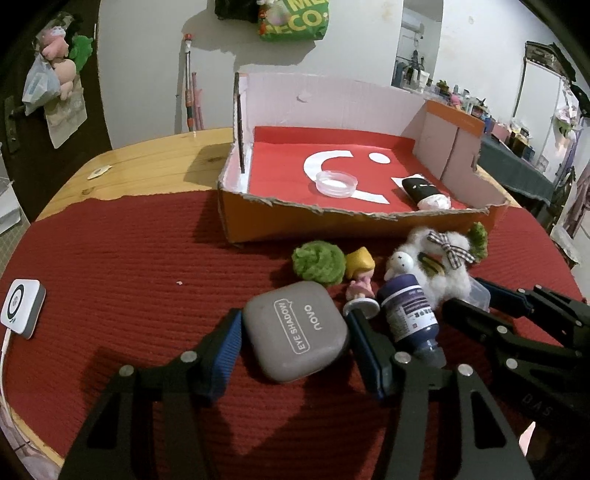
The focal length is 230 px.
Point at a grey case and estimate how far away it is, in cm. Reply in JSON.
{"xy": [298, 332], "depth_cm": 10.2}
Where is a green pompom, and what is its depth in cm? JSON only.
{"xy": [318, 260], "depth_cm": 12.6}
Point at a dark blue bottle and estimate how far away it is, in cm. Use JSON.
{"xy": [412, 322], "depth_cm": 10.3}
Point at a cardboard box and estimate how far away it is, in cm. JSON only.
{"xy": [427, 130], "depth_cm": 27.3}
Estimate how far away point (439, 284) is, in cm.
12.1
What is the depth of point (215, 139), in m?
0.334
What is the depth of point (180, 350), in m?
0.108
